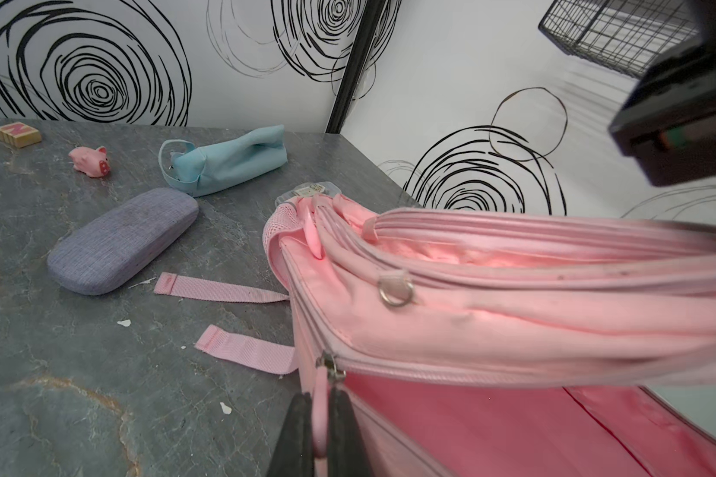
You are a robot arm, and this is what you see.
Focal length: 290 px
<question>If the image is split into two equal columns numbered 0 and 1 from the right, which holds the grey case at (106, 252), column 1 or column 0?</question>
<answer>column 1</answer>
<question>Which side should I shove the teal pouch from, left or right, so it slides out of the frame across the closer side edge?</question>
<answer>right</answer>
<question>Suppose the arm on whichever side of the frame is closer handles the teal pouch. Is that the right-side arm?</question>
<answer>no</answer>
